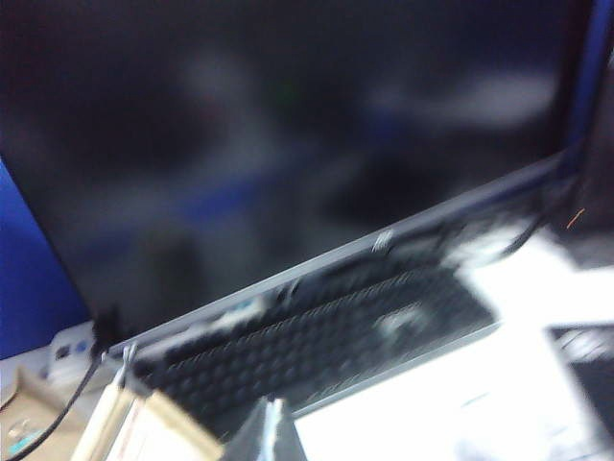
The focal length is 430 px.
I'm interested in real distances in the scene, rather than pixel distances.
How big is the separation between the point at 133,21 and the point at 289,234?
0.747 feet

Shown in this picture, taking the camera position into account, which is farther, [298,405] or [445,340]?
[445,340]

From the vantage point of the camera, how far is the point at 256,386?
0.481m

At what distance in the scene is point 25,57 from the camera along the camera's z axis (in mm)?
266

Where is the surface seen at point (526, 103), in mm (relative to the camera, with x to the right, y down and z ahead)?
(250, -152, 518)

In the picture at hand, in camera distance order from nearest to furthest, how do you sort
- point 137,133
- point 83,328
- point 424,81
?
point 137,133 < point 424,81 < point 83,328

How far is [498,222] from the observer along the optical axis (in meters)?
0.741

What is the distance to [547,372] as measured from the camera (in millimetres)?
499

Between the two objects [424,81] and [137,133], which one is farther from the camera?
[424,81]

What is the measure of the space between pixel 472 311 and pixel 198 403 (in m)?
0.333

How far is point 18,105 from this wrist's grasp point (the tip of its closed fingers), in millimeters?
281

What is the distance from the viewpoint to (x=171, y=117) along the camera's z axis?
327mm

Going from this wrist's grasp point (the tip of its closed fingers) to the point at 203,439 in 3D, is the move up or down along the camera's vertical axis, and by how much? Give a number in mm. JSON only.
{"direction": "down", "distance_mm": 164}

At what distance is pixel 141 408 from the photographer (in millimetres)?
371

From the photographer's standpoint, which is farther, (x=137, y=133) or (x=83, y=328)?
(x=83, y=328)

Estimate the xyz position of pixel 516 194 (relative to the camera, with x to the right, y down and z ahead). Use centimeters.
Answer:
(35.1, -6.5, 76.3)

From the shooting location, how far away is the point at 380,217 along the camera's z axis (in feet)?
1.623

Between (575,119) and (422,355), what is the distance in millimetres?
371

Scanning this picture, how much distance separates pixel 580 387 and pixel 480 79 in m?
0.352

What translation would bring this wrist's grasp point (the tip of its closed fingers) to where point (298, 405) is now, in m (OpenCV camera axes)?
(-0.008, 0.149, 0.375)

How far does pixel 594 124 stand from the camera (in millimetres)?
549

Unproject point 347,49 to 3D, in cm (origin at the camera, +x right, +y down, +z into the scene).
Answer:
(2.8, -15.5, 37.1)

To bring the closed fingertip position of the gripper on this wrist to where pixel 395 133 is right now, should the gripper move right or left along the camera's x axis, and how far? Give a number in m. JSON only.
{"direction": "right", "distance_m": 0.091}

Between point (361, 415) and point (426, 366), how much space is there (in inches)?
3.99

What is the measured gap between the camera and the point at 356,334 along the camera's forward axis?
519mm

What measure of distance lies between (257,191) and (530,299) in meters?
0.419

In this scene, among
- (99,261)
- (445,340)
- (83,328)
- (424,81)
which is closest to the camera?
(99,261)
